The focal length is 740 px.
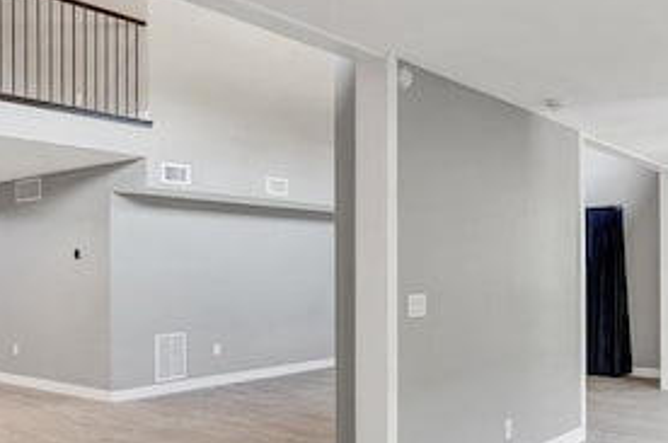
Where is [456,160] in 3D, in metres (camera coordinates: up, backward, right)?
(0.34, -4.32, 0.71)

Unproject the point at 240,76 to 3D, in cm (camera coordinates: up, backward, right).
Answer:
(155, -827, -100)

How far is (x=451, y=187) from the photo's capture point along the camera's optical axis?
4266 millimetres

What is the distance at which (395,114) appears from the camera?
3.84 meters

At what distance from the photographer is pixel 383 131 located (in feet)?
12.4

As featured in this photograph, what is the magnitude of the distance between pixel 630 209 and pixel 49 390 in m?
7.27

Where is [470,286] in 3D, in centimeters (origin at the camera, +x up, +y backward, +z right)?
(-40, -439, 82)

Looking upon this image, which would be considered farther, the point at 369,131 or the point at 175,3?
the point at 175,3

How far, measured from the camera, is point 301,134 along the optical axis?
8879 millimetres

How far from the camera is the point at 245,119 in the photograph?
833 centimetres

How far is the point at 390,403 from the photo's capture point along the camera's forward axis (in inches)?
144

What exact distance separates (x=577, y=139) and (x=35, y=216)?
6032 millimetres

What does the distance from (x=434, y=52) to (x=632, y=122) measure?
2257mm

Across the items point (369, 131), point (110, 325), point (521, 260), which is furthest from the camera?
point (110, 325)

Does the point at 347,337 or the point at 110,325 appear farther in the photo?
the point at 110,325

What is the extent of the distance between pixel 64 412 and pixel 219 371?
2.08 meters

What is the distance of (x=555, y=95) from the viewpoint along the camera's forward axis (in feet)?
15.1

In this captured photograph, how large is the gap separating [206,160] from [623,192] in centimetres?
521

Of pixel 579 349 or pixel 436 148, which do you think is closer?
pixel 436 148

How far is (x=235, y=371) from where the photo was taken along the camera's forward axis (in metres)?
8.81

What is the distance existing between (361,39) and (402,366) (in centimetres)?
162

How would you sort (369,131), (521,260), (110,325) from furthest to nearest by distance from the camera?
(110,325) → (521,260) → (369,131)

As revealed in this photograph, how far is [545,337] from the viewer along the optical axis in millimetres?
5148
